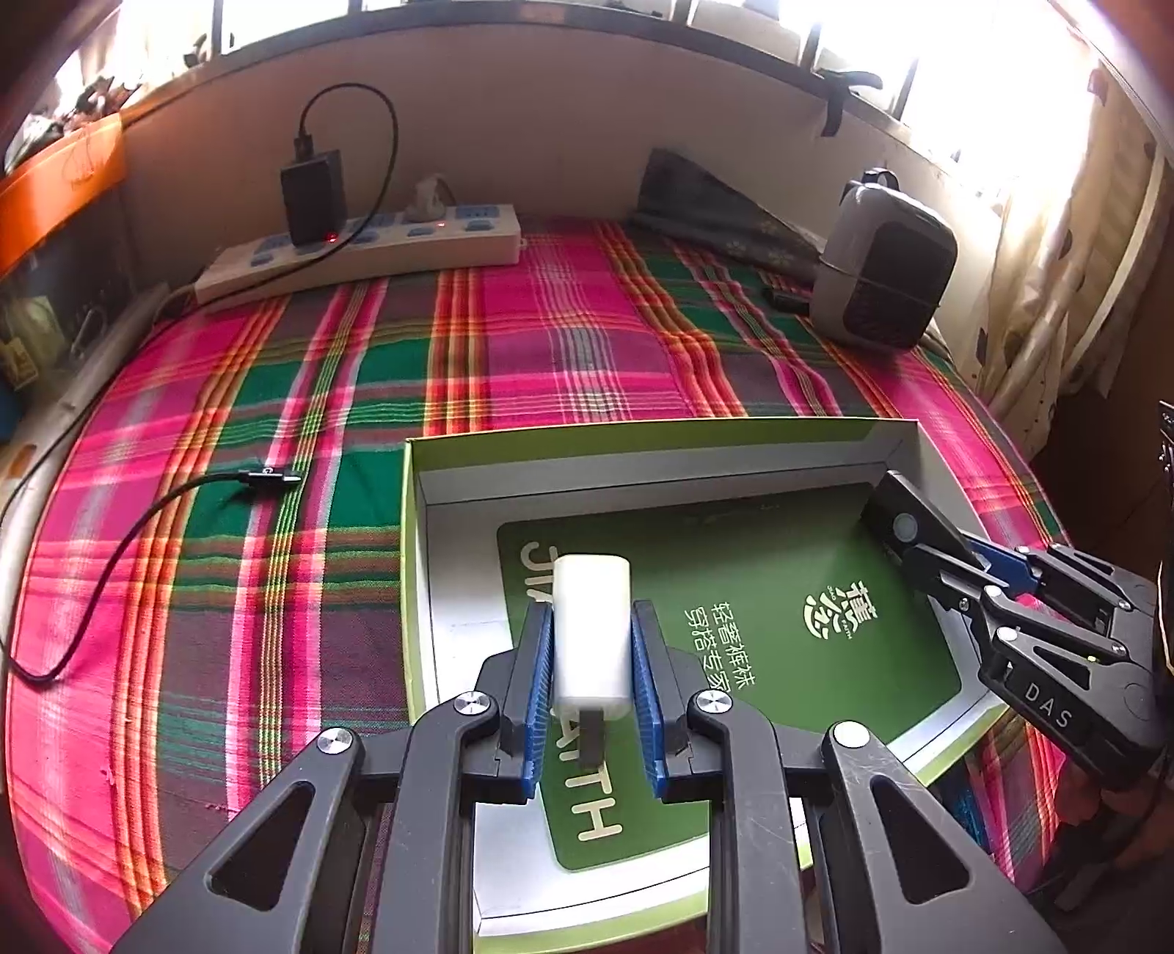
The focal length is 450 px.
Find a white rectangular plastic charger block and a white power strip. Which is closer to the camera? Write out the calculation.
White rectangular plastic charger block: pixel (591, 637), depth ~ 10.4 cm
White power strip: pixel (367, 254), depth ~ 25.2 cm
Compare the depths: 10.4 < 25.2
Answer: white rectangular plastic charger block
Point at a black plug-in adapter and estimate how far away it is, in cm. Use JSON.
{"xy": [314, 197], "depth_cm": 22.0}
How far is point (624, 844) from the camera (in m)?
0.103
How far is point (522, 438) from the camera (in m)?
0.147
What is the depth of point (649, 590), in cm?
15.5
